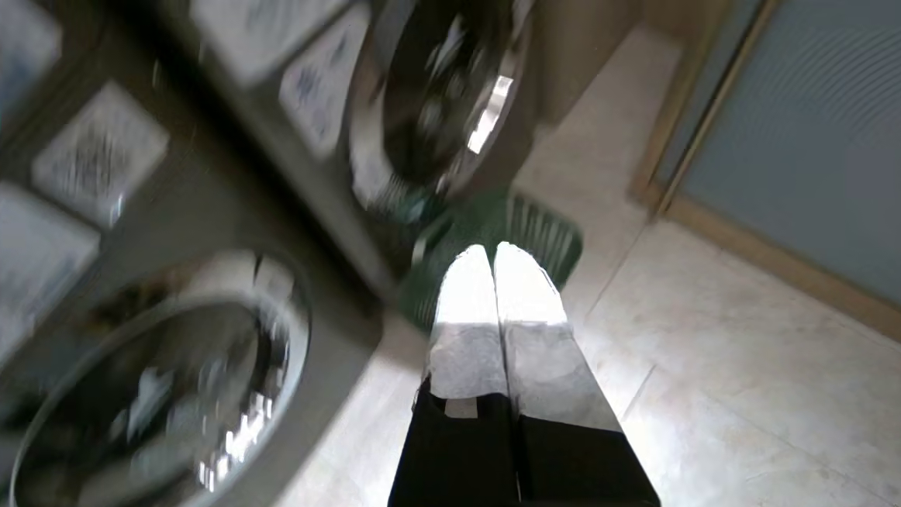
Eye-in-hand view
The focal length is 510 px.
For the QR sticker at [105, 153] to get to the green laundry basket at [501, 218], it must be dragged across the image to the right.
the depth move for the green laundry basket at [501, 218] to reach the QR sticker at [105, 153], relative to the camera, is closer
